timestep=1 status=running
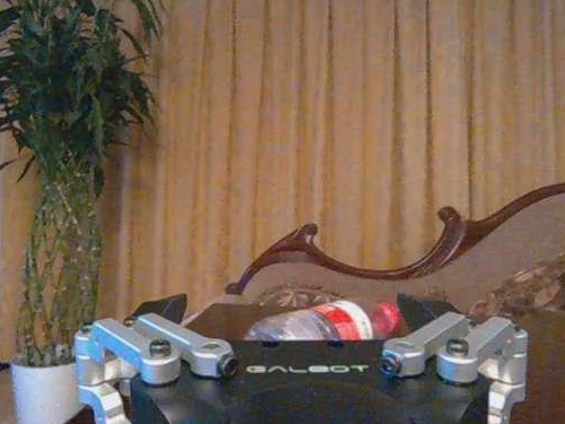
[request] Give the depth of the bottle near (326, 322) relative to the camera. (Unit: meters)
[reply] 0.39
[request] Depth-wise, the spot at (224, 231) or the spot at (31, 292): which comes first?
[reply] spot at (31, 292)
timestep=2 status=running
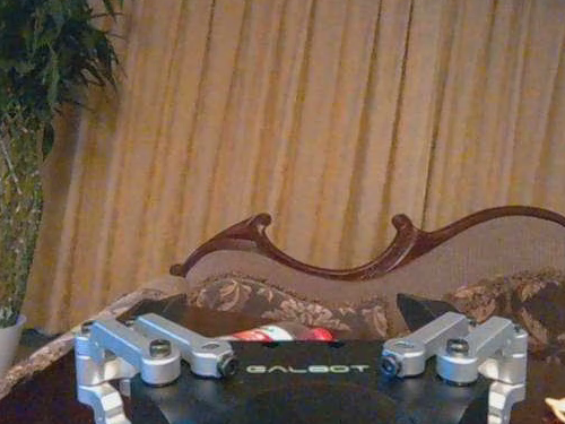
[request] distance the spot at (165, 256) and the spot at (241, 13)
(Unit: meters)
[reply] 1.33
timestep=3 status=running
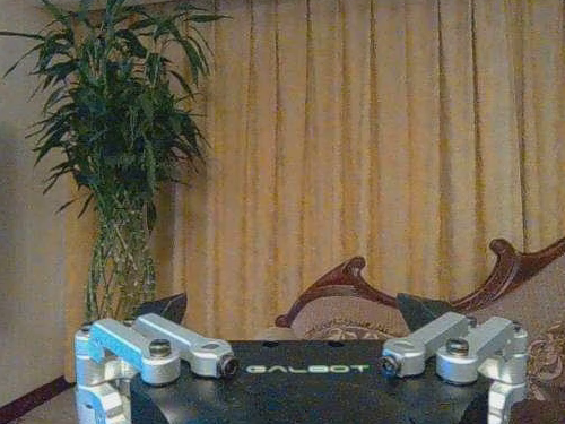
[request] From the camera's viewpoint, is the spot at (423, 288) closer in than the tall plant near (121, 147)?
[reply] No
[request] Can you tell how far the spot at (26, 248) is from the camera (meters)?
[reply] 2.41
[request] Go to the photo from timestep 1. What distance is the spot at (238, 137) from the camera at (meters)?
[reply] 2.39
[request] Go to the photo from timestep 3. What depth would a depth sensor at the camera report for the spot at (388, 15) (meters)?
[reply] 2.33
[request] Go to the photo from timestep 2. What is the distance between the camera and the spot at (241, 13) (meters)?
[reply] 2.27
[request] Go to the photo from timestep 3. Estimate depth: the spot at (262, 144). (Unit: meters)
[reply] 2.46
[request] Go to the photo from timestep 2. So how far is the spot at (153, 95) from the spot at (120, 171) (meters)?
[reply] 0.43
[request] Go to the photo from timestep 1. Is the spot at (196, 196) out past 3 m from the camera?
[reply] No
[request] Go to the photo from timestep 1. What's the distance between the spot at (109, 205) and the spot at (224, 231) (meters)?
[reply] 0.66
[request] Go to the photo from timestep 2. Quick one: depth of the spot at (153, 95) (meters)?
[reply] 2.29
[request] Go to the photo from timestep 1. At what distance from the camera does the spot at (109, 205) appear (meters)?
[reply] 2.42
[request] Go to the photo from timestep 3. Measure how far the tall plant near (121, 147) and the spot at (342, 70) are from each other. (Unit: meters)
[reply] 1.24
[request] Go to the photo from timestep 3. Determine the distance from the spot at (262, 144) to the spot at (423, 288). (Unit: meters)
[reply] 1.14
